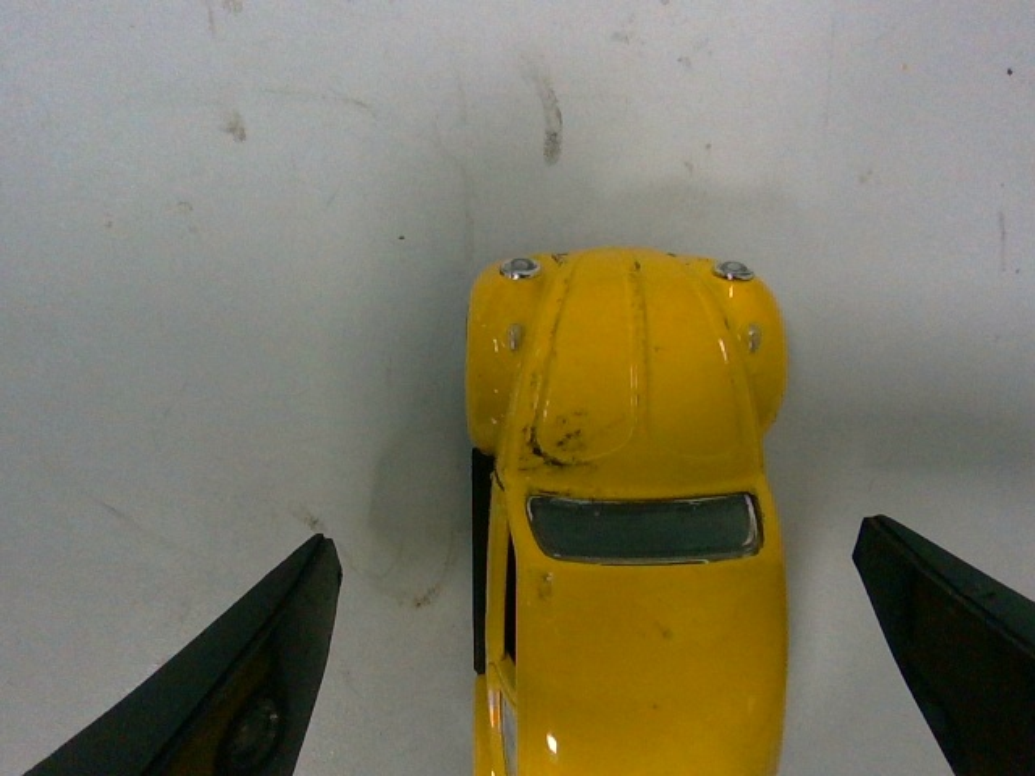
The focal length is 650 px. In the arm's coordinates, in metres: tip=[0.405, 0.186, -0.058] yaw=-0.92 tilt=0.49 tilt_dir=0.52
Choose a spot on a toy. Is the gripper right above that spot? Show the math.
Toy: at (633, 487)
Spot straight below the gripper: (568, 540)
Offset right in the picture ≈ 0.006 m
Offset up in the picture ≈ 0.011 m
Picture right, in the arm's axes = (cos(yaw), sin(yaw)) = (cos(-0.92), sin(-0.92)) = (0.606, -0.796)
Picture up, in the arm's axes = (-sin(yaw), cos(yaw)) = (0.796, 0.606)
Move = offset right × picture right + offset up × picture up = 0.006 × (0.606, -0.796) + 0.011 × (0.796, 0.606) = (0.012, 0.002) m
Target = tip + move = (0.405, 0.186) + (0.012, 0.002) = (0.417, 0.188) m
Distance to move = √(0.012² + 0.002²) = 0.012 m
Lined up (within 0.02 m)? 0.012 < 0.02, so yes
